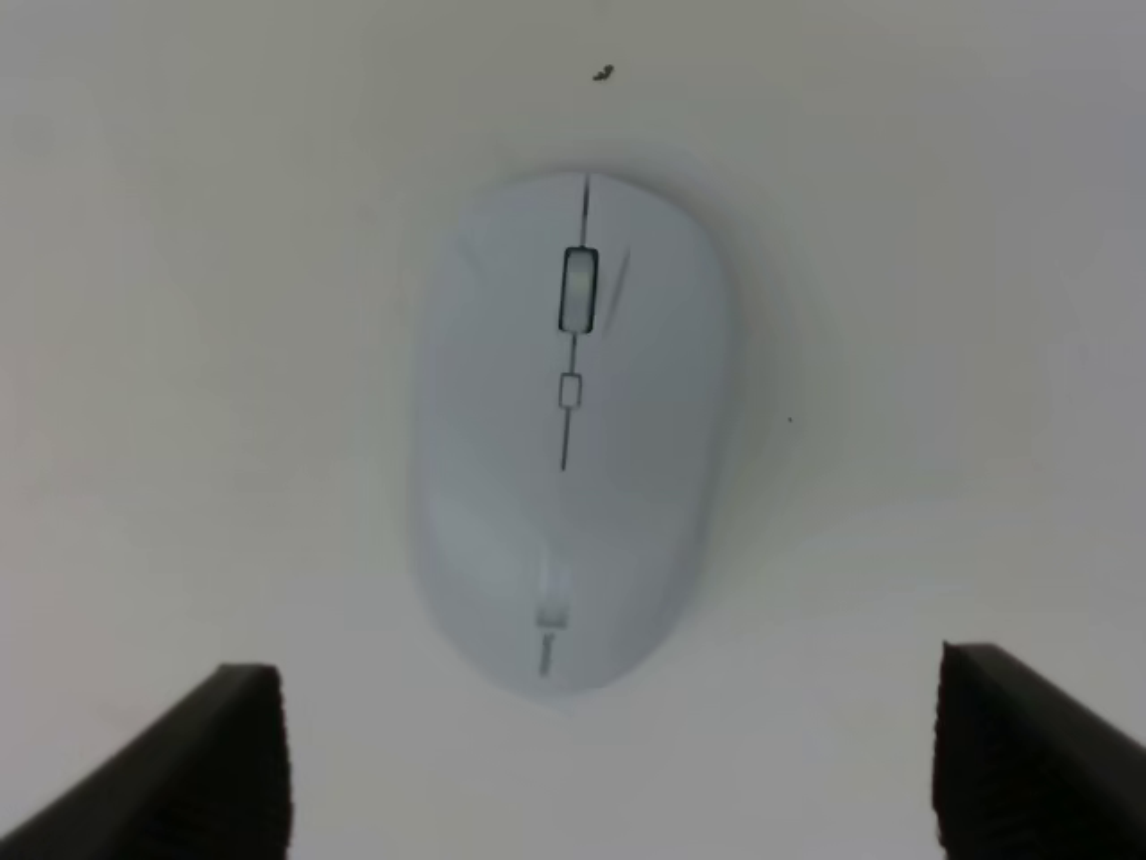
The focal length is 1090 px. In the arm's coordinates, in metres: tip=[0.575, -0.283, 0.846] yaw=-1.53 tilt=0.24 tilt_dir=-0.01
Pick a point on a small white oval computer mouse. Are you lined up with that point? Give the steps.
Small white oval computer mouse: at (570, 430)
Going straight down, the gripper lands at: (565, 497)
Offset right in the picture ≈ 0.002 m
Offset up in the picture ≈ 0.014 m
Picture right, in the arm's axes = (cos(yaw), sin(yaw)) = (cos(-1.53), sin(-1.53)) = (0.041, -0.999)
Picture up, in the arm's axes = (-sin(yaw), cos(yaw)) = (0.999, 0.041)
Move = offset right × picture right + offset up × picture up = 0.002 × (0.041, -0.999) + 0.014 × (0.999, 0.041) = (0.014, -0.001) m
Goal = tip + move = (0.575, -0.283) + (0.014, -0.001) = (0.589, -0.284) m
Distance to move = √(0.014² + (-0.001)²) = 0.014 m
Lined up (within 0.02 m)? 0.014 < 0.02, so yes
